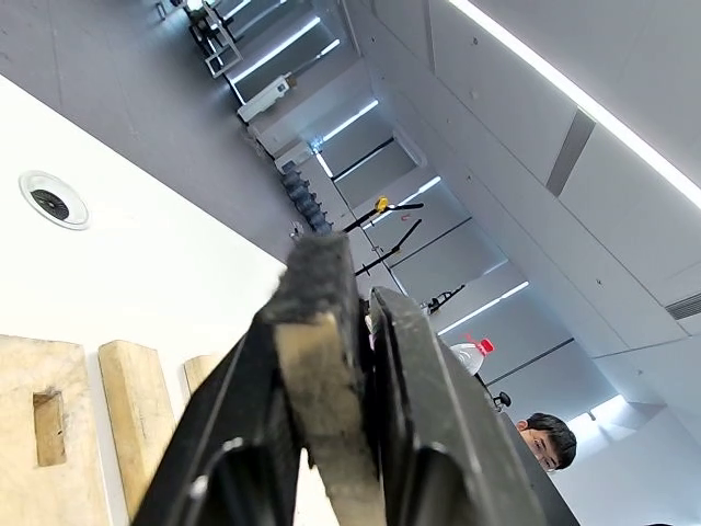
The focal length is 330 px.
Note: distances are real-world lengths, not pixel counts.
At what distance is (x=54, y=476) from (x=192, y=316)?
0.221 meters

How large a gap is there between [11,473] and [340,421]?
16.8 centimetres

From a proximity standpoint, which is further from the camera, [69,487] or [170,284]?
[170,284]

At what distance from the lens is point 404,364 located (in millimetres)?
62

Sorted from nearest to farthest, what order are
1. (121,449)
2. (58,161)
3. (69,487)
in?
(69,487) < (121,449) < (58,161)

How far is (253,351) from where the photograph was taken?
0.213 feet

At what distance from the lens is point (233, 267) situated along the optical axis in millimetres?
528

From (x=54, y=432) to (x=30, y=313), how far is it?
9.0 cm

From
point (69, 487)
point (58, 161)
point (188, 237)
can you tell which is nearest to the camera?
point (69, 487)

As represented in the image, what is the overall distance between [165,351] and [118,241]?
11.9 centimetres

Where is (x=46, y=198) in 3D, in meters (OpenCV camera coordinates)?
(-0.249, -0.066, 0.271)

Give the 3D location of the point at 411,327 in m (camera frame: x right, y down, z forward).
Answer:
(0.013, 0.010, 0.071)

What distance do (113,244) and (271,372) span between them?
0.333m

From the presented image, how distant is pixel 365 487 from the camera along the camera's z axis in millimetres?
72

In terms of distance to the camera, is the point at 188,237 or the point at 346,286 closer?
the point at 346,286

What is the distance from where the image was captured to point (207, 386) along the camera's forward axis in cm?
6.1

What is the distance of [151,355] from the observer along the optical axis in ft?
0.828

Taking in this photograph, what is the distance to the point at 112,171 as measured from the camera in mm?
376

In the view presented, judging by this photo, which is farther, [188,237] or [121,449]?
[188,237]

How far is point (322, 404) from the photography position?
0.063 m

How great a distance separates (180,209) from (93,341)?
280 mm

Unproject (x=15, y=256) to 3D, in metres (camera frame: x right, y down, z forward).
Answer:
(-0.225, -0.016, 0.221)

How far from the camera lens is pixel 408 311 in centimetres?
7.5
